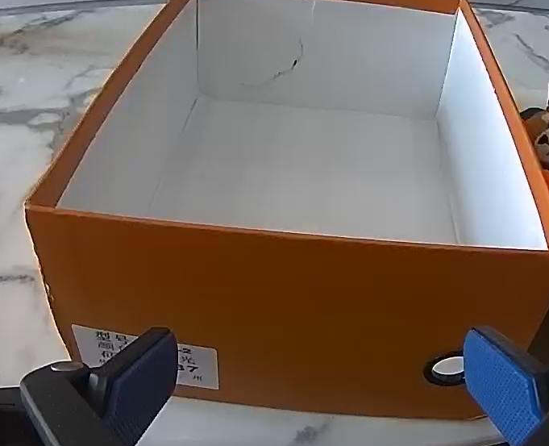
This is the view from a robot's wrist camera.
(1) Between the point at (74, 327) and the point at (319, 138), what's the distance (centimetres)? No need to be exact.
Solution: Approximately 27 cm.
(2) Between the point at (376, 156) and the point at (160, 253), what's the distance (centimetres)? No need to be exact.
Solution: Approximately 27 cm.
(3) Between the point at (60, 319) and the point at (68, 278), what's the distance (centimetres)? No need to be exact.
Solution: Approximately 3 cm.
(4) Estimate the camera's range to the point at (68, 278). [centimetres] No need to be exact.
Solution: Approximately 24 cm.
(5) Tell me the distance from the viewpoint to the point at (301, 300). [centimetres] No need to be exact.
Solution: Approximately 23 cm.
